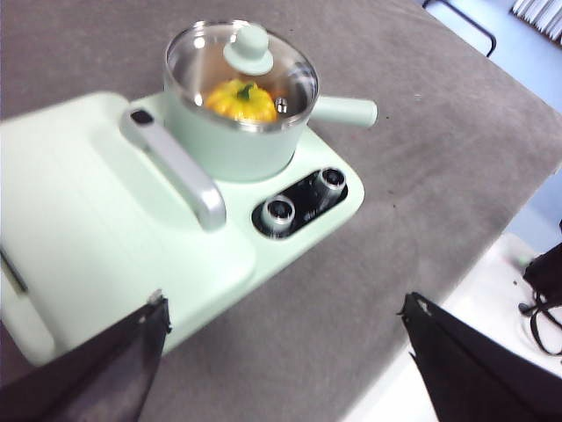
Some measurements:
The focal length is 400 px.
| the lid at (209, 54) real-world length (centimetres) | 15.4 |
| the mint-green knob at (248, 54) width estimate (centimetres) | 4.4 |
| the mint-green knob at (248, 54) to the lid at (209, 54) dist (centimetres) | 5.6 |
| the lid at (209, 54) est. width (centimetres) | 10.3 |
